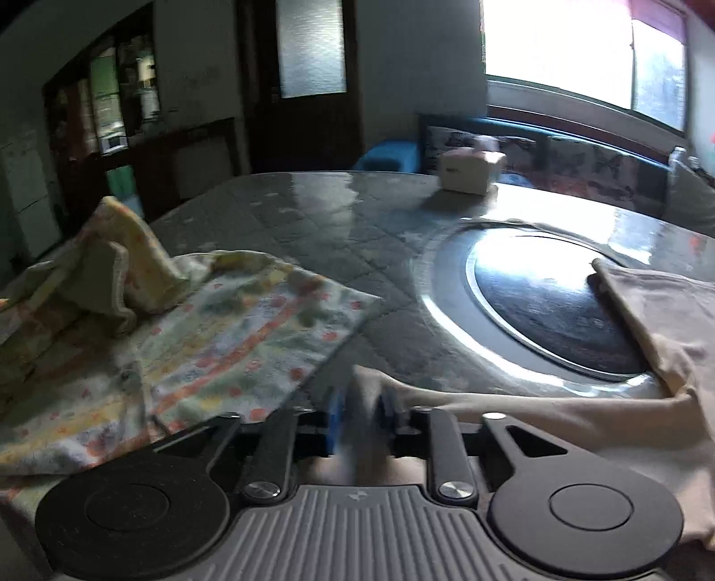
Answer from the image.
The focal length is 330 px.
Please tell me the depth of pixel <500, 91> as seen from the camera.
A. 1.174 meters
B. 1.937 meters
B

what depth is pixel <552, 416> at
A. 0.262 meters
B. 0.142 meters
B

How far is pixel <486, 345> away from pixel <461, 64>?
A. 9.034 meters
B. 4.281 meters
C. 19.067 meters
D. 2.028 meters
D

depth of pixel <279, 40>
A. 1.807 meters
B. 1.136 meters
A

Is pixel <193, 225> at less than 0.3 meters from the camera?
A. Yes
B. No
B

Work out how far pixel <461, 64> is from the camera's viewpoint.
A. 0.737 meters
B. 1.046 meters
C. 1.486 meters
C

